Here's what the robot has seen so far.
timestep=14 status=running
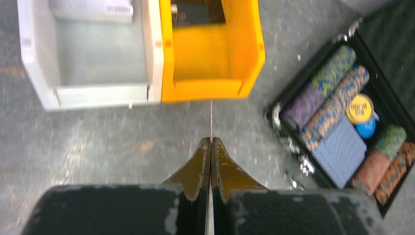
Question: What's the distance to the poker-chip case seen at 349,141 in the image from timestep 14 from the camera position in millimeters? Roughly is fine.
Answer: The camera is 394 mm from the poker-chip case seen at 349,141 in the image from timestep 14.

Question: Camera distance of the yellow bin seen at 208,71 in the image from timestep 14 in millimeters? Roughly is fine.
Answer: That's 332 mm.

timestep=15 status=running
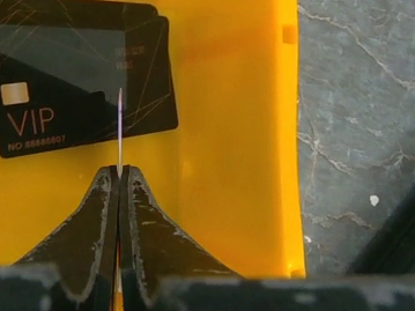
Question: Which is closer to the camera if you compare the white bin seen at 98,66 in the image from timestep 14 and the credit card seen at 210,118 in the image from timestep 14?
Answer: The white bin, it seems.

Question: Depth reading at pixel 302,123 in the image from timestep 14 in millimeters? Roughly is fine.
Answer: I'd say 339 mm.

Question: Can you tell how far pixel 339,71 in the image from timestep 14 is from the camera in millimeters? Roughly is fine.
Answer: 366 mm, roughly.

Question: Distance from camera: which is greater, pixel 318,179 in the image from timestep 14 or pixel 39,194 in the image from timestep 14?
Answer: Pixel 318,179 in the image from timestep 14 sits farther back.

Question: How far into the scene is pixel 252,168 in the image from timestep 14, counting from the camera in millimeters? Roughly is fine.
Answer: Roughly 358 mm.

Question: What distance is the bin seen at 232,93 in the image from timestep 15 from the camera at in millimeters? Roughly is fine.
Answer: Its depth is about 200 mm.

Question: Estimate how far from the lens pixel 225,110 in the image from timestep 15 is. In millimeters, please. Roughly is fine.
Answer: Looks like 205 mm.

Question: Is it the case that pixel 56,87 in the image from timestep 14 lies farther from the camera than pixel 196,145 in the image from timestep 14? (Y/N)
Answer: N

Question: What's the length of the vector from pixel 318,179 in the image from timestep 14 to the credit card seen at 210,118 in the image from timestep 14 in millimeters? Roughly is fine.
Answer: Somewhere around 202 mm.

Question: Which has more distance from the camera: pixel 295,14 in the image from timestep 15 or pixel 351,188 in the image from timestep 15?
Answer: pixel 351,188 in the image from timestep 15

